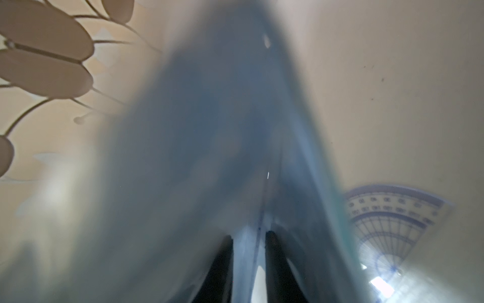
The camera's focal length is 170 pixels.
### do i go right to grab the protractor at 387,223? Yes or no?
yes

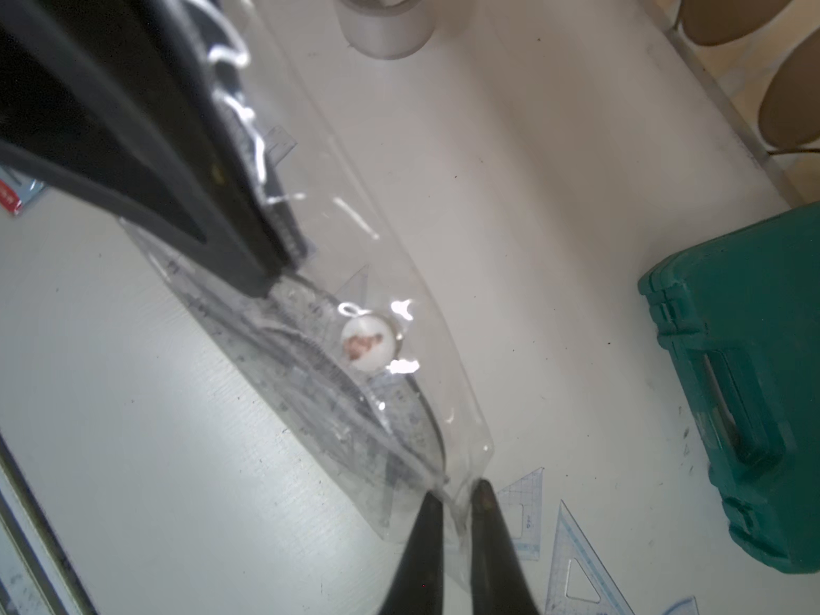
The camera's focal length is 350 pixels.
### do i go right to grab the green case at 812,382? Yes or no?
yes

